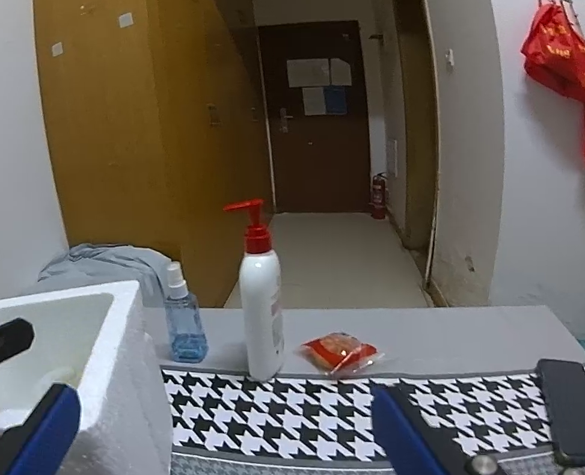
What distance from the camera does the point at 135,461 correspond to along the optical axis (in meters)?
0.174

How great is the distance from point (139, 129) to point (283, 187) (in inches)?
105.38

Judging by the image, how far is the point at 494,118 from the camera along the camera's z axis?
1190 mm

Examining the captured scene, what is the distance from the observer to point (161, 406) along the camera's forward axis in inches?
11.32

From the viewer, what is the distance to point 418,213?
2.752m

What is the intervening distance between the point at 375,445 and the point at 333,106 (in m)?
3.711

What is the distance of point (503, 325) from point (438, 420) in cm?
23.7

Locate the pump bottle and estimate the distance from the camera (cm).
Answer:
(261, 307), 37.3 cm

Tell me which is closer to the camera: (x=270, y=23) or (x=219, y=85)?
(x=219, y=85)

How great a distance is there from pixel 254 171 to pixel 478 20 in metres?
2.272

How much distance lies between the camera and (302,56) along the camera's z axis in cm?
352.0

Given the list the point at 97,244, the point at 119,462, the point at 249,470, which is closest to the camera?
the point at 119,462

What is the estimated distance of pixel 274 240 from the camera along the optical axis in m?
3.259

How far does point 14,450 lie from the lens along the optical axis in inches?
2.29

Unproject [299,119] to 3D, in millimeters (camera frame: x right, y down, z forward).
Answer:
(107, -1235, 3734)

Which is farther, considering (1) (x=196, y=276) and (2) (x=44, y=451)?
(1) (x=196, y=276)

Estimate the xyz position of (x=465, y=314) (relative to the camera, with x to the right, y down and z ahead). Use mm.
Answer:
(271, 109, 518)

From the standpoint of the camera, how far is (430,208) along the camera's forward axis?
267.6 cm

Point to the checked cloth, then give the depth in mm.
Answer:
[284, 427], 332 mm

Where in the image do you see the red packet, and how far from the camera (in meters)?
(338,349), 0.419 meters
